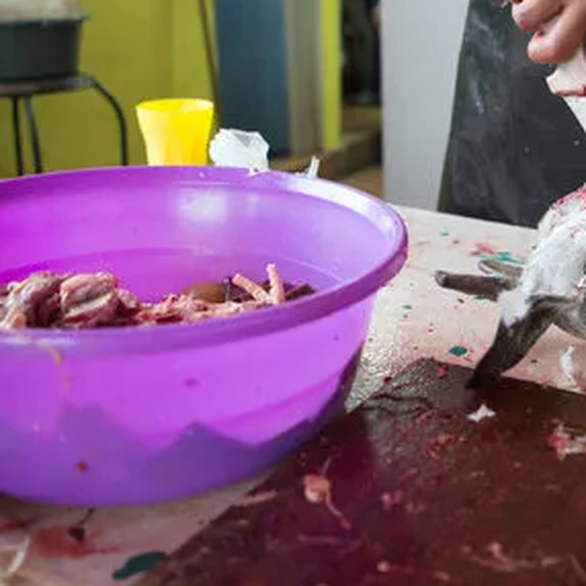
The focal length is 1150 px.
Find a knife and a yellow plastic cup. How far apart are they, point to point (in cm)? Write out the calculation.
Knife: at (578, 93), depth ≈ 93.5 cm
Yellow plastic cup: at (177, 130), depth ≈ 102.3 cm
Gap across the image ≈ 34.7 cm
Depth gap = 102.3 - 93.5 = 8.8 cm
Distance = √(gap across the image² + depth gap²) = √(34.7² + 8.8²) = 35.8 cm
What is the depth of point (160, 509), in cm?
63.2
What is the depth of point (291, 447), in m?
0.658
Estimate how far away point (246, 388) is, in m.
0.610
